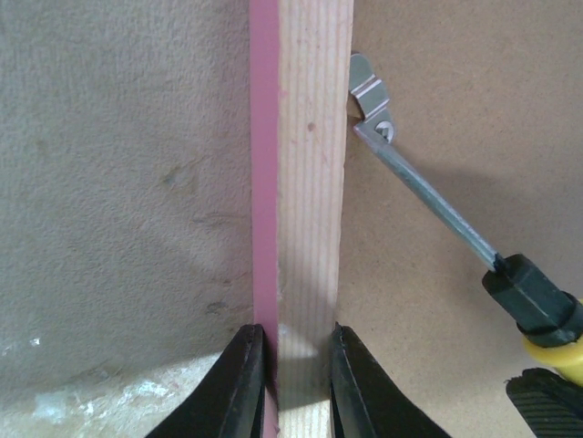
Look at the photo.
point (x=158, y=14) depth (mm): 72
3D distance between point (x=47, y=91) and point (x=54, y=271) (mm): 37
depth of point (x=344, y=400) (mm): 57
